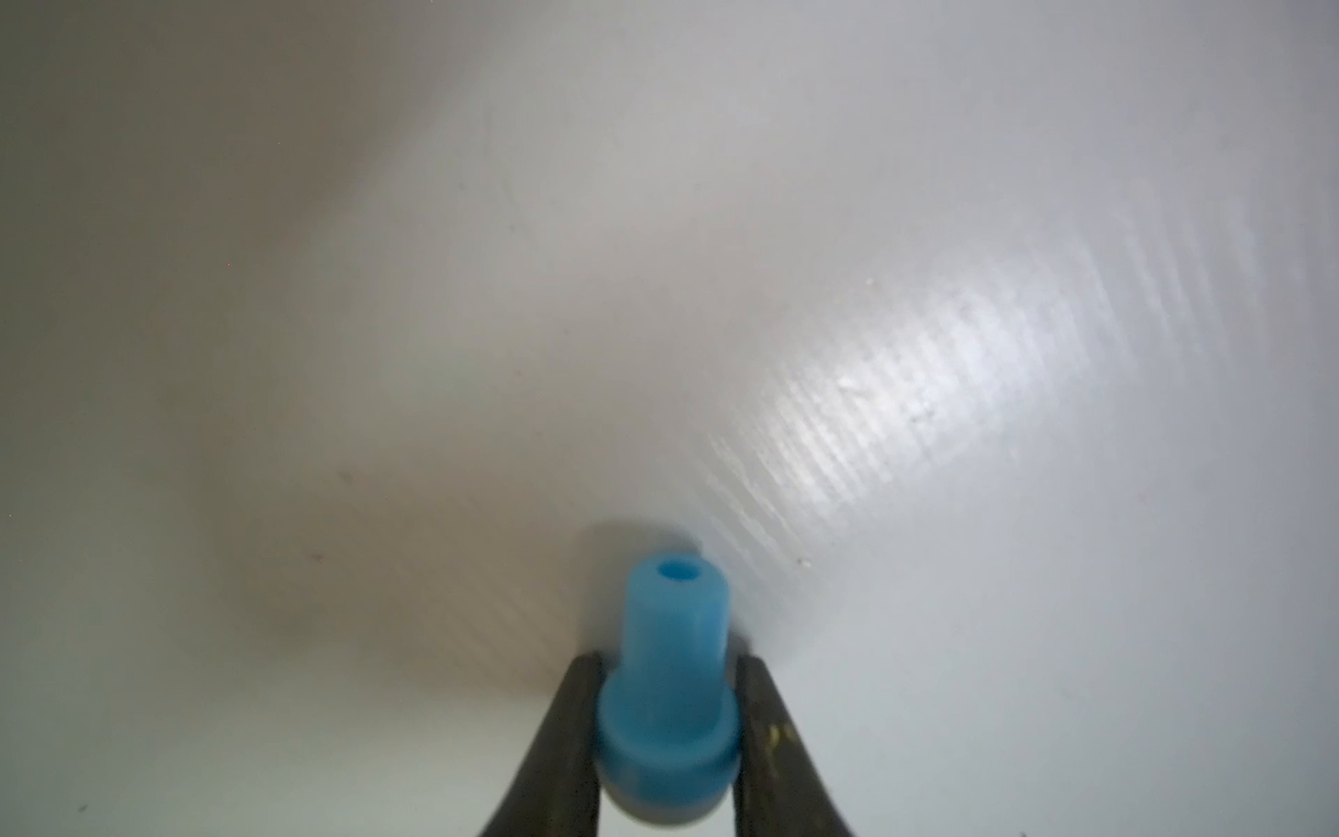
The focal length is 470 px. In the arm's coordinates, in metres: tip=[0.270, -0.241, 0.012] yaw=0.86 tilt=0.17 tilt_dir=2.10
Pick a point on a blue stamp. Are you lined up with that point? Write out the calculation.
Blue stamp: at (664, 716)
Going straight down, the gripper lands at: (666, 680)
Error right in the picture ≈ -0.001 m
Error up in the picture ≈ 0.012 m, after correcting for the viewing angle (in raw pixels, the point is below the landing spot)
Picture right, in the arm's axes = (cos(yaw), sin(yaw)) = (cos(0.86), sin(0.86)) = (0.652, 0.758)
Picture up, in the arm's axes = (-sin(yaw), cos(yaw)) = (-0.758, 0.652)
Move = error right × picture right + error up × picture up = -0.001 × (0.652, 0.758) + 0.012 × (-0.758, 0.652) = (-0.010, 0.007) m
New position = tip + move = (0.270, -0.241) + (-0.010, 0.007) = (0.260, -0.234) m
Distance to move = √((-0.010)² + 0.007²) = 0.012 m
Lined up (within 0.02 m)? 0.012 < 0.02, so yes
